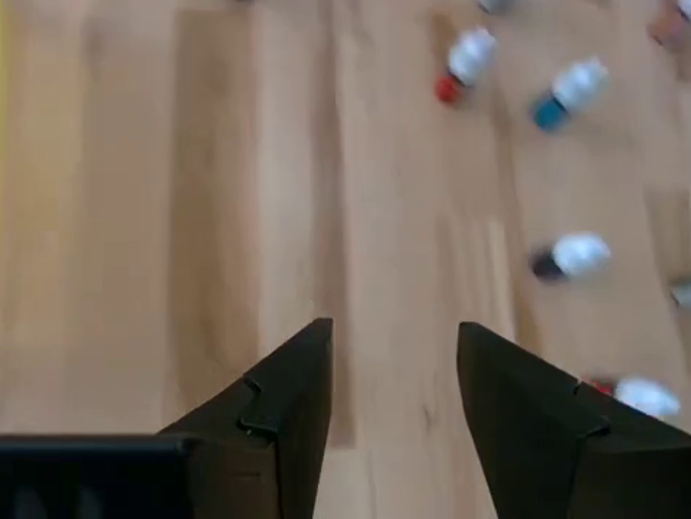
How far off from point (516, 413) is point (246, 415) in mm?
44

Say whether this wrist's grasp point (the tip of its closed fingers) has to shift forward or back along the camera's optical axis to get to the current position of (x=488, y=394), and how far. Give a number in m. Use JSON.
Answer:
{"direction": "back", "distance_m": 0.022}

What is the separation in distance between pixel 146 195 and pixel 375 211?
113 millimetres

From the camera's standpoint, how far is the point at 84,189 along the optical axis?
224 millimetres

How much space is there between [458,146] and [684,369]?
0.584ft

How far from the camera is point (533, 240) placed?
25.4cm

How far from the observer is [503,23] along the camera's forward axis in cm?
28.0

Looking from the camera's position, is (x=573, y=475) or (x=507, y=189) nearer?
(x=573, y=475)

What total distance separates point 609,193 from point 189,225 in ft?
0.770

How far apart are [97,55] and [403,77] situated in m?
0.160

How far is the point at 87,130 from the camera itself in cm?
23.0

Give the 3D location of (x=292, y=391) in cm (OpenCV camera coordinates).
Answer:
(-0.8, 2.0, 6.9)

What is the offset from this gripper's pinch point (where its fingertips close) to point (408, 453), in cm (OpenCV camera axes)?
(1.6, 7.3, 11.2)

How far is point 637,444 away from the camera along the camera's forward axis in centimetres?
5.5

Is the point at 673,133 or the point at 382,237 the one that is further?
the point at 673,133

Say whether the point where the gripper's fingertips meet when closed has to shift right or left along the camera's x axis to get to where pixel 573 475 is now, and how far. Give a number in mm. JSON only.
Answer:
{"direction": "right", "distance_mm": 16}

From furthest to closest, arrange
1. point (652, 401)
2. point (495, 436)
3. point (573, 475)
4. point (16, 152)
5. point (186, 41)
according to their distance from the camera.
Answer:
point (186, 41) → point (16, 152) → point (652, 401) → point (495, 436) → point (573, 475)

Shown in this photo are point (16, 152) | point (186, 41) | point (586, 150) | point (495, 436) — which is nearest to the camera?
point (495, 436)

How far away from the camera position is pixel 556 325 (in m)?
0.245

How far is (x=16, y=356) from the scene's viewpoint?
0.206m

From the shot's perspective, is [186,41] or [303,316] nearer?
[303,316]

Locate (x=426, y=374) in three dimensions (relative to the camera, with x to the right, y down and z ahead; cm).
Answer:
(4.1, 5.7, 23.0)

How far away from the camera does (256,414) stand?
2.46 inches

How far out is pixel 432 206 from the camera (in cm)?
24.9

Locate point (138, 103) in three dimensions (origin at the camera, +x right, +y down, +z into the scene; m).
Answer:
(-0.103, -0.078, 0.237)

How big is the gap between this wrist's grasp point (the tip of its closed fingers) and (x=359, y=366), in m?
0.122

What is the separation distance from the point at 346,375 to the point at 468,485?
0.263 ft
